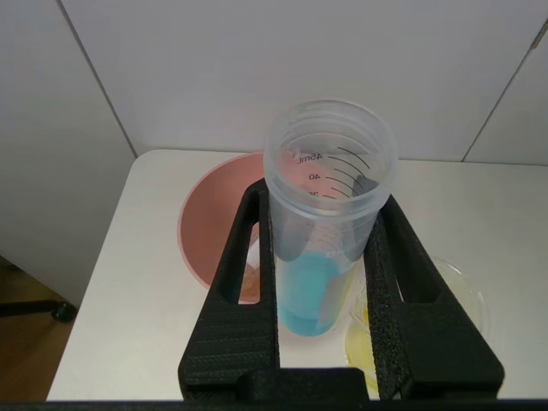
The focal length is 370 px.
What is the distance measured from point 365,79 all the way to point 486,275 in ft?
0.753

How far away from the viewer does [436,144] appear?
1.362 ft

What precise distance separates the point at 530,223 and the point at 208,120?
37.2 centimetres

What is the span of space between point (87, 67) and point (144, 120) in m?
0.077

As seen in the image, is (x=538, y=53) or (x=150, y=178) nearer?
(x=538, y=53)

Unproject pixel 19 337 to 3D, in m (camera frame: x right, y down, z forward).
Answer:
(-0.714, 0.369, 1.046)

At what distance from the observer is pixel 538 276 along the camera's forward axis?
360mm

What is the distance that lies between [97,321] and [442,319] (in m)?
0.355

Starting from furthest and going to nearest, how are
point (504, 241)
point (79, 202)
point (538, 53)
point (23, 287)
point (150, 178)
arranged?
point (23, 287) > point (79, 202) > point (150, 178) > point (504, 241) > point (538, 53)

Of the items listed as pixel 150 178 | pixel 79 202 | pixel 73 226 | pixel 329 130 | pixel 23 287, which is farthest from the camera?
pixel 23 287

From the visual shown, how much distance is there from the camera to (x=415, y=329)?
0.232ft

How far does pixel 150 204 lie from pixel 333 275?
34.0 centimetres

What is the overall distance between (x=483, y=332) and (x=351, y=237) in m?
0.306

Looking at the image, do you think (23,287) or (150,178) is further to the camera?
(23,287)

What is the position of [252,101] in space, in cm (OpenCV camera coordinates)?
(-2.2, -10.8, 38.2)

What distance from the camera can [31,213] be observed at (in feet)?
2.035

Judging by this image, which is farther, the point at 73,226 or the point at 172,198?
the point at 73,226

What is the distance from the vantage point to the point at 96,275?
0.373m

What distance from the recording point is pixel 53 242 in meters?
0.710

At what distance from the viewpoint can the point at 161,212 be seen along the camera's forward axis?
41.5cm

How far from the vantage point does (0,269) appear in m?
1.173

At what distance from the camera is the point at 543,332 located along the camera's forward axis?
1.087 ft

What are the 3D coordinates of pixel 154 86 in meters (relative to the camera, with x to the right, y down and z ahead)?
(-0.121, -0.121, 0.375)
